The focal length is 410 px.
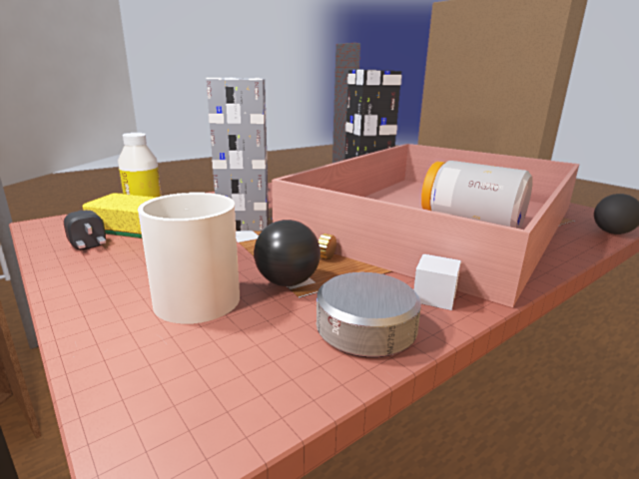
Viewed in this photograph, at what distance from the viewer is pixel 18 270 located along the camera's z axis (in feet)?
4.778

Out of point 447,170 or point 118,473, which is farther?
point 447,170

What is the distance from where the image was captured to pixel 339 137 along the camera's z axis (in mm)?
2624

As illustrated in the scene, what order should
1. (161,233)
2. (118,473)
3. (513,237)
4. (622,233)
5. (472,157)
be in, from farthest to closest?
(472,157), (622,233), (513,237), (161,233), (118,473)

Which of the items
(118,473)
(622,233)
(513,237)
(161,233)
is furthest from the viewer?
(622,233)

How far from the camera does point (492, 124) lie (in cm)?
174.7

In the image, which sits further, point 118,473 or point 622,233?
point 622,233

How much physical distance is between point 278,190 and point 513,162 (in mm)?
439

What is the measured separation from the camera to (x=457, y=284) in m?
0.415

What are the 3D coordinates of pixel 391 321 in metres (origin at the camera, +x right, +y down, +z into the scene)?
(0.053, 0.061, 0.305)

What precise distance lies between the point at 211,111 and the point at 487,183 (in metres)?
0.359

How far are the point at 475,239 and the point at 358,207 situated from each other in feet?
0.421

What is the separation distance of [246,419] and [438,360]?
0.494ft

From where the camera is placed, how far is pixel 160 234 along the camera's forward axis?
0.326m

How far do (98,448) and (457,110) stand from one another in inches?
75.65

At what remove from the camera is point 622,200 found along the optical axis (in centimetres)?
55.6

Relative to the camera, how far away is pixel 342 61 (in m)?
2.459

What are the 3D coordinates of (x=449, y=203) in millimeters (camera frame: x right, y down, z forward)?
(176, -49, 560)

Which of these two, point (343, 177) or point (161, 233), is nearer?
point (161, 233)

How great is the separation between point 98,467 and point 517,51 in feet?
6.073

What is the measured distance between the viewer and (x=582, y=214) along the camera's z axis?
2.191 feet

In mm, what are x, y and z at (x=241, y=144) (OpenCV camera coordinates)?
(-98, -119, 517)

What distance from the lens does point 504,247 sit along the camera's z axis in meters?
0.377
